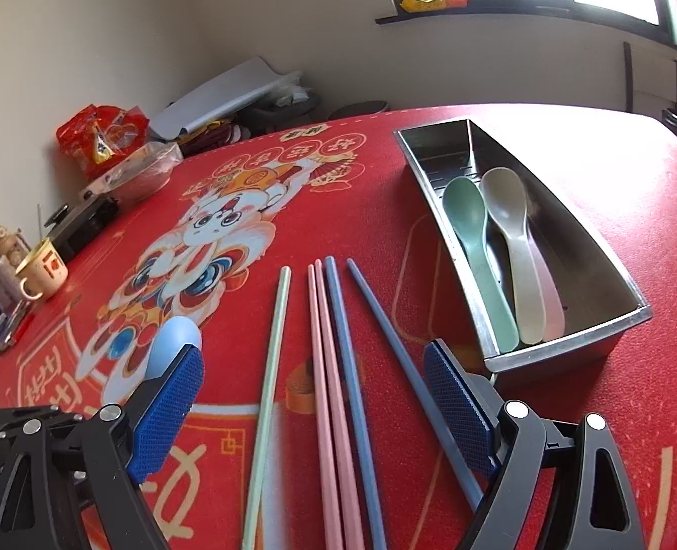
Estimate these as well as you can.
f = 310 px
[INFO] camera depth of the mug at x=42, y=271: 13.8 in.
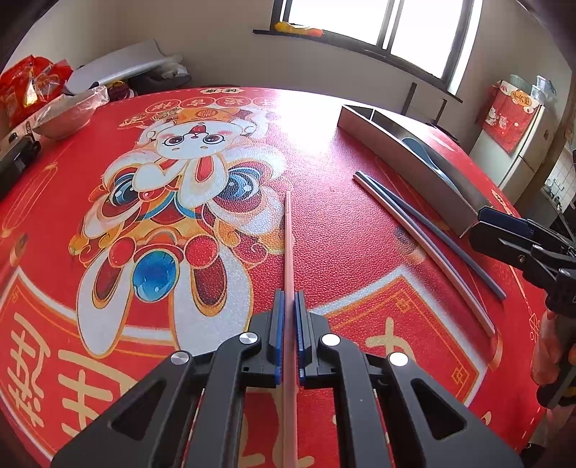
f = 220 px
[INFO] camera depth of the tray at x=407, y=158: 9.4 in.
